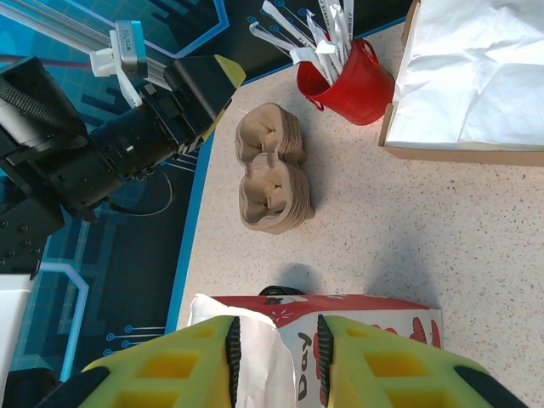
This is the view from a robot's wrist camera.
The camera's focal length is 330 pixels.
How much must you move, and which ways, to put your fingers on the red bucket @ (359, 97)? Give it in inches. 4.6 in right, 0.2 in up and 16.2 in forward
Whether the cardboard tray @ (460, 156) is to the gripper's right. yes
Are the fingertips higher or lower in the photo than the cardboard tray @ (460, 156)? lower
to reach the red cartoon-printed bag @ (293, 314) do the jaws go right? yes
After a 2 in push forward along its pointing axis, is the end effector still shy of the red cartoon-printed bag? yes
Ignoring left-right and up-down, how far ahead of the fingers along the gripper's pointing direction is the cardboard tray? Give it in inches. 11.8 in
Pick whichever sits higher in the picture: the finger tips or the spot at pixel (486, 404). the finger tips
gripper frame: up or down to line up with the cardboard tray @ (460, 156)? down
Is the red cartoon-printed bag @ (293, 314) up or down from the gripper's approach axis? down
